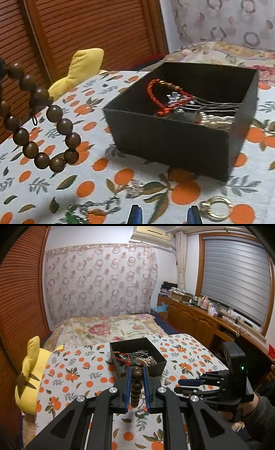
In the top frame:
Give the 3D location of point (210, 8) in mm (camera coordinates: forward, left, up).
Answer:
(1919, -647, 1022)

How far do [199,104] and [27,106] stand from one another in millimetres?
801

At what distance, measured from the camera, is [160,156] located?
0.210 meters

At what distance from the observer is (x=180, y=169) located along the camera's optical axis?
0.203 meters

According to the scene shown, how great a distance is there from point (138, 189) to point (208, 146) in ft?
0.254

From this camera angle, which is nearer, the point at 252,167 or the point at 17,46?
the point at 252,167

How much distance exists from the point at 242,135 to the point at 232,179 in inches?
1.72

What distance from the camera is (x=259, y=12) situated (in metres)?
1.634

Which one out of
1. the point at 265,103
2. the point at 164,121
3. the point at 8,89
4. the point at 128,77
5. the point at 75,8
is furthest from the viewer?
the point at 75,8

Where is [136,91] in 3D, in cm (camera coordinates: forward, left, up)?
(26.3, 0.1, 2.5)

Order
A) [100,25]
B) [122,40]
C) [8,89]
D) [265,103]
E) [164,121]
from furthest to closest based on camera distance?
[122,40]
[100,25]
[8,89]
[265,103]
[164,121]

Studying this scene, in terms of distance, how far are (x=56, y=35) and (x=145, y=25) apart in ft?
1.981

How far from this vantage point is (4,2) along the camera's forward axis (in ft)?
2.298

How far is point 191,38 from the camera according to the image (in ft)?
7.277

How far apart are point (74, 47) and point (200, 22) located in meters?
1.534

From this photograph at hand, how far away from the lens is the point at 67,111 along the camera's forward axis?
0.392m

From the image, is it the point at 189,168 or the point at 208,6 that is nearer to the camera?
the point at 189,168

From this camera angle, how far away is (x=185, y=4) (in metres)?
2.047

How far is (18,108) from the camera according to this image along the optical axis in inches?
32.68

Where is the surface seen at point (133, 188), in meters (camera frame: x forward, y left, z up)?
(0.199, 0.005, -0.070)

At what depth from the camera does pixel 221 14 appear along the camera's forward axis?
6.166 feet

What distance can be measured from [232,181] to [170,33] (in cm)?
230.2

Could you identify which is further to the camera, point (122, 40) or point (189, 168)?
point (122, 40)
